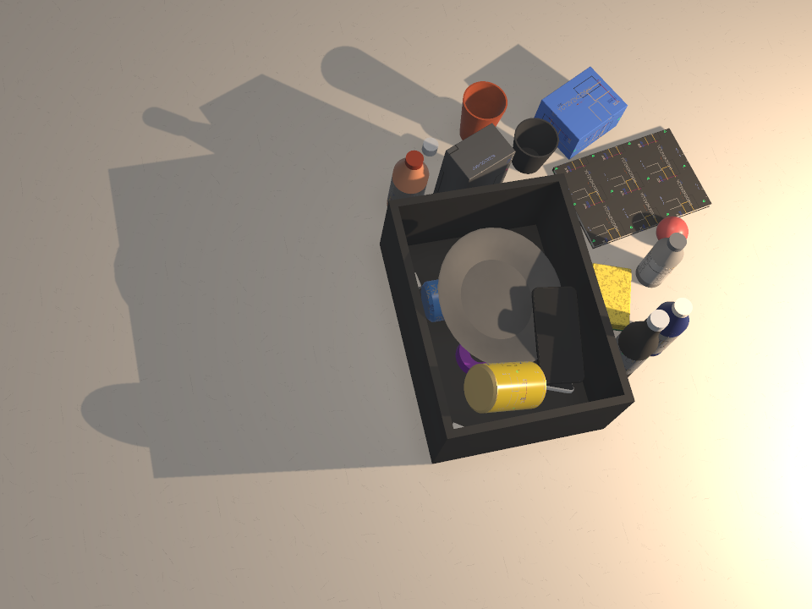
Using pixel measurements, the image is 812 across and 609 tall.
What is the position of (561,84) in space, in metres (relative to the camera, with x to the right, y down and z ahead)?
(0.297, -0.422, 2.014)

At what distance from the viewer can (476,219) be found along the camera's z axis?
1.812 m

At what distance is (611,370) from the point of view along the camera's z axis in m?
1.652

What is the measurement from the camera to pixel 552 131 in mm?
1882

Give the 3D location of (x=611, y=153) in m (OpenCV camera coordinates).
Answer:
(0.383, -0.281, 1.956)

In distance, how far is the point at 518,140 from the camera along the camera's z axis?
1.916m

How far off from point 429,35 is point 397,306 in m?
0.575

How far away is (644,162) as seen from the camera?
1957mm

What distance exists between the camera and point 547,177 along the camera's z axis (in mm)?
1741

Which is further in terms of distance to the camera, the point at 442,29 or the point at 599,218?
the point at 442,29

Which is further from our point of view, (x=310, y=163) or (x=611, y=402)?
(x=310, y=163)

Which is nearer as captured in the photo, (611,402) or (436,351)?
(611,402)

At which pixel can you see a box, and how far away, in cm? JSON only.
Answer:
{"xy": [475, 161], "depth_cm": 174.0}

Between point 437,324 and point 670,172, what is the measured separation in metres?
0.540

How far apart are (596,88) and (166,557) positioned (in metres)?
1.110

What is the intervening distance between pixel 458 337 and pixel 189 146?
24.76 inches

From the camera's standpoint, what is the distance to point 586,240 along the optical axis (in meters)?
1.898

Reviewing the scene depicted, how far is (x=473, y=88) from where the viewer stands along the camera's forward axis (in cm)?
186.7
